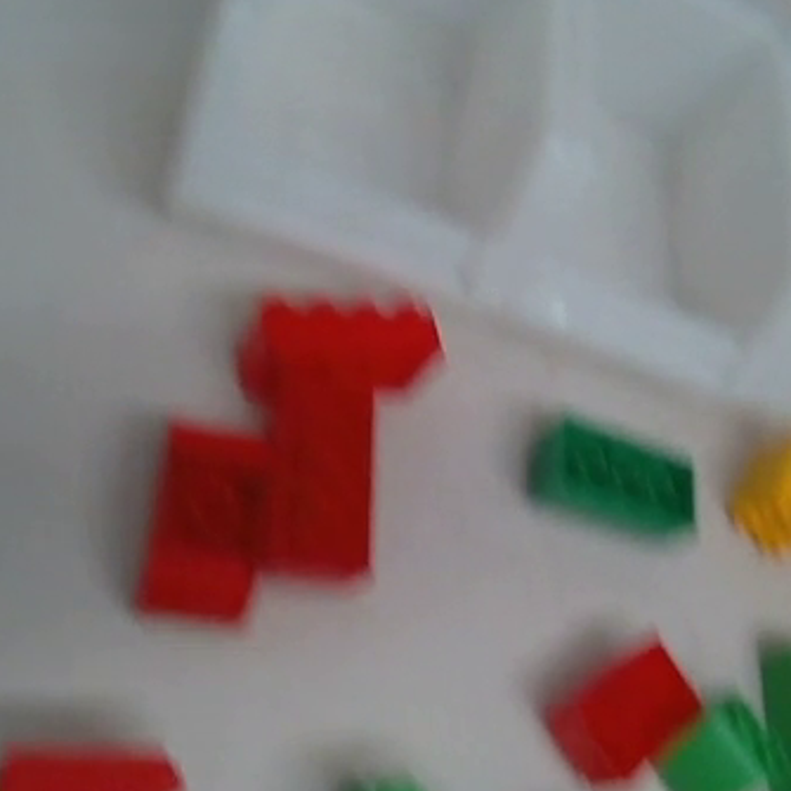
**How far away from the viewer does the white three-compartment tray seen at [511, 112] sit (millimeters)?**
354 millimeters

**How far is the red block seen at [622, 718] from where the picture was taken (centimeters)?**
31.2 centimeters

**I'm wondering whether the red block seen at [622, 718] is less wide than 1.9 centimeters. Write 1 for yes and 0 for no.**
0

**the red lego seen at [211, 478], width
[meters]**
0.031 meters

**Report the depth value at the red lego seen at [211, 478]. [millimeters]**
278 millimeters

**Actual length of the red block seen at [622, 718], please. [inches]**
2.0 inches

